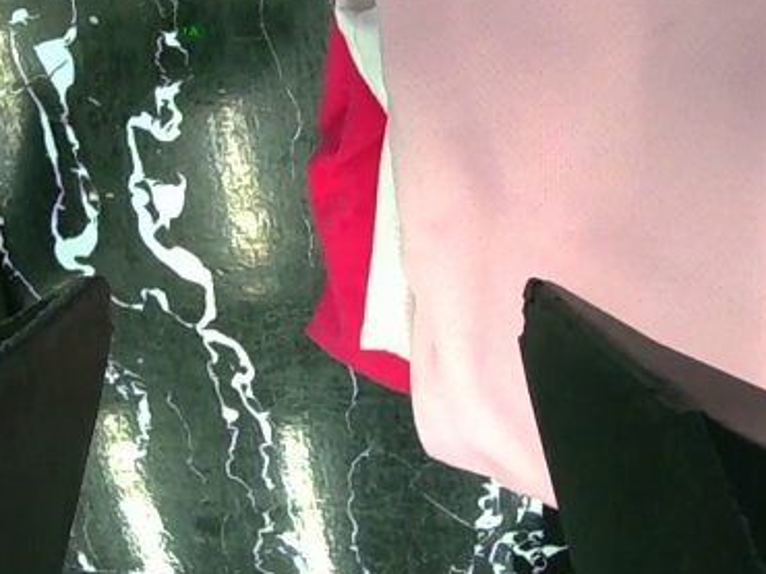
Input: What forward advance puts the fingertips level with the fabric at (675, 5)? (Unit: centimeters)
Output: 5.4 cm.
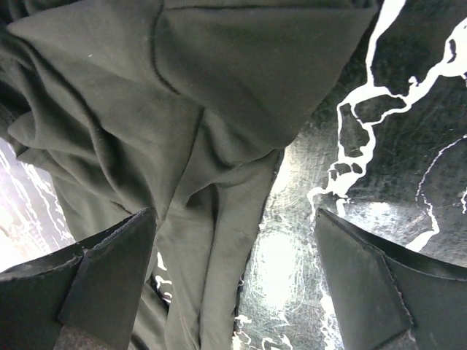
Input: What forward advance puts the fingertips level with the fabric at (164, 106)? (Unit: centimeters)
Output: 3.8 cm.
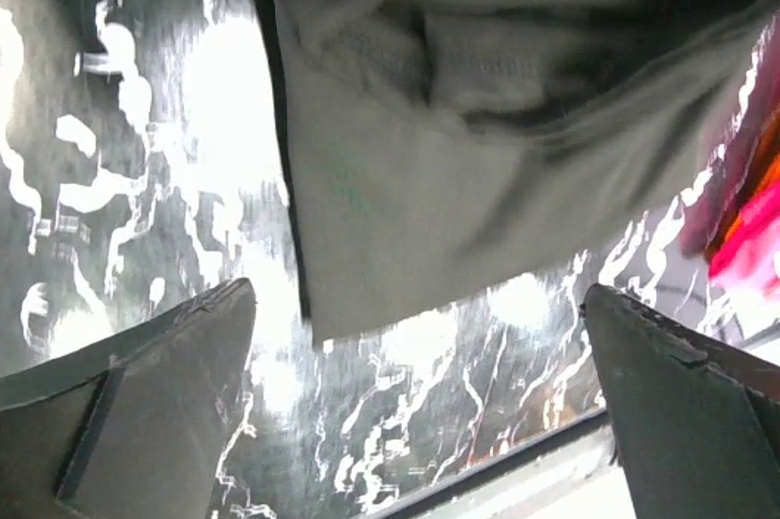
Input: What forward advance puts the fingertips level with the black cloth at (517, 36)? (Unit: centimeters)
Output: 8.9 cm.
